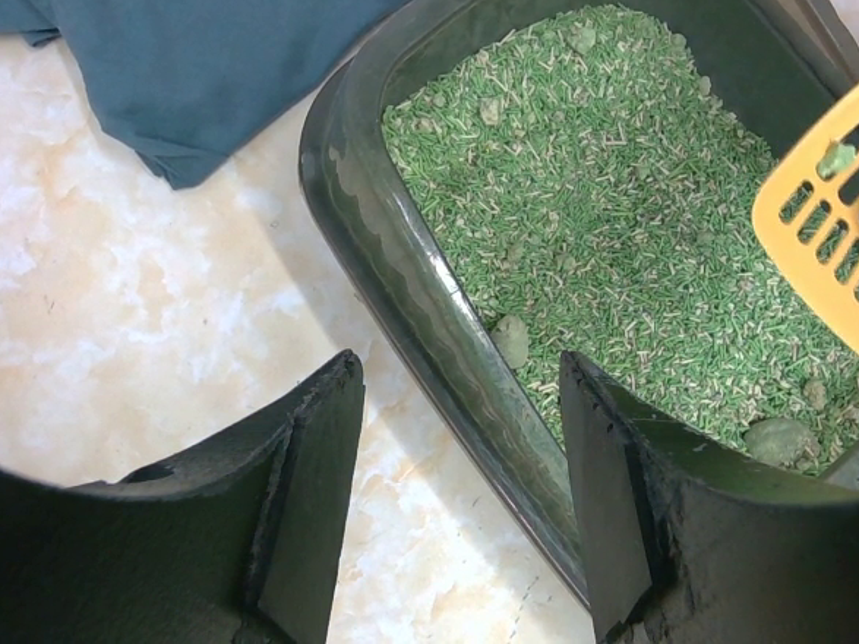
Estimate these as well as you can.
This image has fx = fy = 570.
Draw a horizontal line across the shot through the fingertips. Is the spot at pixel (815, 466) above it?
No

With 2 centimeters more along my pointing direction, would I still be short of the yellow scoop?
Yes

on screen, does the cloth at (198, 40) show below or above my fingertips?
Above

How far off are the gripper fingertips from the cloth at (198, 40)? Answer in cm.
25.0 centimeters

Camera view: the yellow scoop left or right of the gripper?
Right

